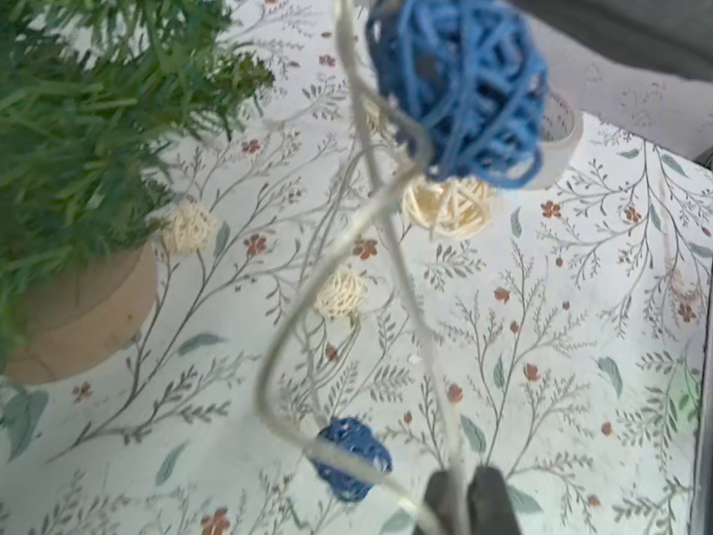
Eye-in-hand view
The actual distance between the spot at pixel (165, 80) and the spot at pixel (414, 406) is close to 227 mm.
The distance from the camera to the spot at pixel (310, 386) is 372 mm.
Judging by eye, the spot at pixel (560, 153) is 445 mm from the camera.
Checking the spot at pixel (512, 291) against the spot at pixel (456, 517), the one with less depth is the spot at pixel (456, 517).
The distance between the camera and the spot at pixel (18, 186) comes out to 219 mm.
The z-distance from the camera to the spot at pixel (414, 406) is 368 mm.
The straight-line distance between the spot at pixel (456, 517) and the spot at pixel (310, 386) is 294 mm.
